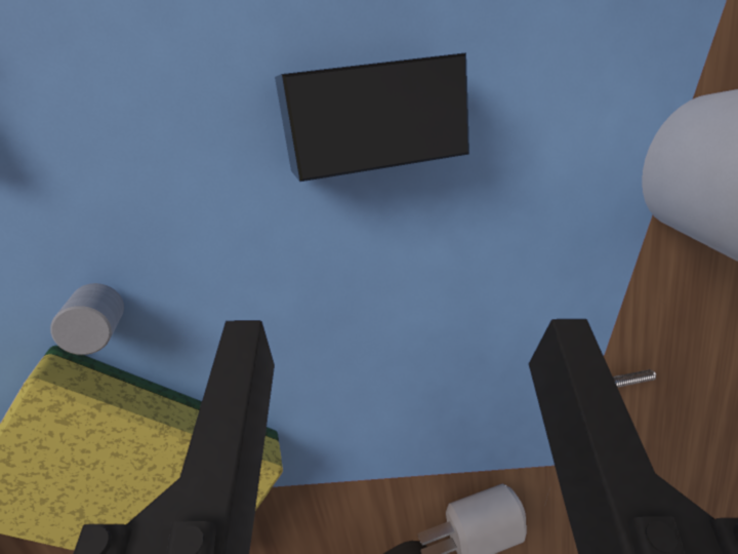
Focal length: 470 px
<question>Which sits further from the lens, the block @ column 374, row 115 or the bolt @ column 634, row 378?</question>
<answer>The bolt.</answer>
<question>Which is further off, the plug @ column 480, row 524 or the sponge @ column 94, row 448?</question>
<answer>The plug.</answer>
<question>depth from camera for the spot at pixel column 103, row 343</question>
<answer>16 cm.</answer>
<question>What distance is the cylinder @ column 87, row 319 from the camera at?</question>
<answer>15 cm.</answer>
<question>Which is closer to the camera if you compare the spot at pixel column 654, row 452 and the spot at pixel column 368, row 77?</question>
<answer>The spot at pixel column 368, row 77.</answer>
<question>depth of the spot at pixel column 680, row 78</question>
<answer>21 cm.</answer>
